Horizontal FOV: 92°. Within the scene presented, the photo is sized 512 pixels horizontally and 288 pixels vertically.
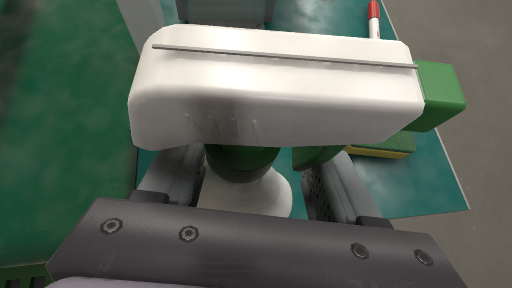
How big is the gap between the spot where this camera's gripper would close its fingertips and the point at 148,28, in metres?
0.244

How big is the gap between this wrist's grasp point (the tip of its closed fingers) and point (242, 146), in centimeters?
6.8

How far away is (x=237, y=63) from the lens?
0.200 ft

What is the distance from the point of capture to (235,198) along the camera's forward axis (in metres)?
0.140

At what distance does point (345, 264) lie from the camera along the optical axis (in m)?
0.059

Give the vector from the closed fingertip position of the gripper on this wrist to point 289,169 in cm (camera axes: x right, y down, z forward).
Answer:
(4.5, 4.1, 18.4)

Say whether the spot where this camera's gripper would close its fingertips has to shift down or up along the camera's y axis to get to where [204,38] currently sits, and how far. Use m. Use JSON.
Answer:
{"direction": "up", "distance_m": 0.021}

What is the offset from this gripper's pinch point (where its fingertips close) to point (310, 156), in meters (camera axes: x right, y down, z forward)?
(0.023, 0.012, -0.044)

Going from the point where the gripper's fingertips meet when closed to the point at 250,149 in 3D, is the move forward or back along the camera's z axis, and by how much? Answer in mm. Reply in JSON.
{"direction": "back", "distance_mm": 65}

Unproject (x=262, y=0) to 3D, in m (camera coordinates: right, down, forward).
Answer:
(0.010, -0.230, 0.395)

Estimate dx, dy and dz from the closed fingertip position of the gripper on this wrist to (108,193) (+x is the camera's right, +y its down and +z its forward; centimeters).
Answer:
(-18.0, 6.7, 14.5)

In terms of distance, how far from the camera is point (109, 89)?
1.156 ft

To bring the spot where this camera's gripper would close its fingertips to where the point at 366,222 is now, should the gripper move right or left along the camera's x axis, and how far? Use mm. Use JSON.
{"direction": "right", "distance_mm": 37}

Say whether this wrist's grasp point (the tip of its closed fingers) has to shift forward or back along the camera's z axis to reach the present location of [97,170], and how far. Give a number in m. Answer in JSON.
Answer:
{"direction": "forward", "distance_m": 0.154}

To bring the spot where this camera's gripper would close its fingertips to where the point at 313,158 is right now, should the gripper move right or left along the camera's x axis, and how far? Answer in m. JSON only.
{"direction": "right", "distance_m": 0.024}

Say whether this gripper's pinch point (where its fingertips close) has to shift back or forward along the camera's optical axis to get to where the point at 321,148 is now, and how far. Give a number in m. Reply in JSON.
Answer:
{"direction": "back", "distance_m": 0.054}

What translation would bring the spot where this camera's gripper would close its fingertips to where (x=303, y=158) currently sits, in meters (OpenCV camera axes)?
(0.021, 0.013, -0.040)

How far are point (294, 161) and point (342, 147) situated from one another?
32 millimetres
